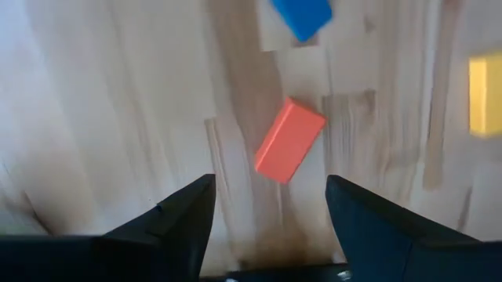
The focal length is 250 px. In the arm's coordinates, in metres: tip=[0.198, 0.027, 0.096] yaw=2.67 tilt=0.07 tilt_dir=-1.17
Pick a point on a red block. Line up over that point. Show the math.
Red block: pixel (289, 140)
Going straight down, the gripper lands at: (272, 133)
Error right in the picture ≈ 0.013 m
Error up in the picture ≈ -0.006 m
Picture right, in the arm's axes = (cos(yaw), sin(yaw)) = (cos(2.67), sin(2.67)) = (-0.891, 0.454)
Picture up, in the arm's axes = (-sin(yaw), cos(yaw)) = (-0.454, -0.891)
Move = error right × picture right + error up × picture up = 0.013 × (-0.891, 0.454) + (-0.006) × (-0.454, -0.891) = (-0.009, 0.011) m
Goal = tip + move = (0.198, 0.027) + (-0.009, 0.011) = (0.189, 0.038) m
Distance to move = √((-0.009)² + 0.011²) = 0.014 m
Already lined up (within 0.02 m)? 0.014 < 0.02, so yes
